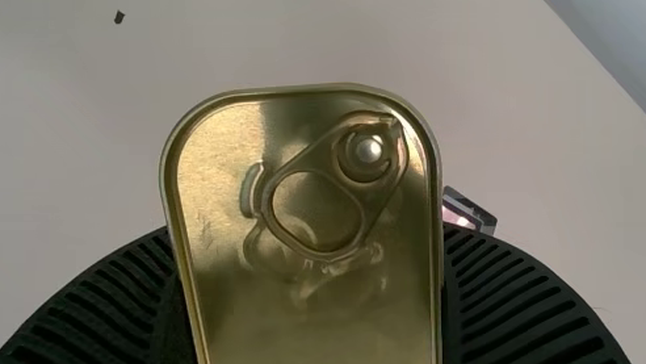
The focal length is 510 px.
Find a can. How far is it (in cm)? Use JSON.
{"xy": [302, 189], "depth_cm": 9.8}
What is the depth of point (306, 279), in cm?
10.2
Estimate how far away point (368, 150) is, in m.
0.096
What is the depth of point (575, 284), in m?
0.460
